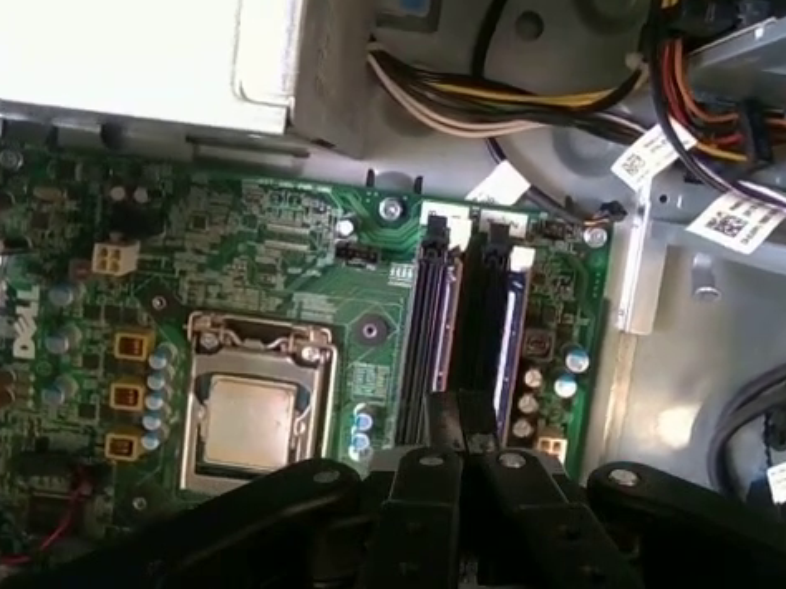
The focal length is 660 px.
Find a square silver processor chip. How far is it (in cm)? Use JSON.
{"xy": [249, 413], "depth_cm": 23.0}
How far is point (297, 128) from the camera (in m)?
0.089
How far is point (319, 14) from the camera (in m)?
0.095
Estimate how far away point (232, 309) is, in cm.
23.1
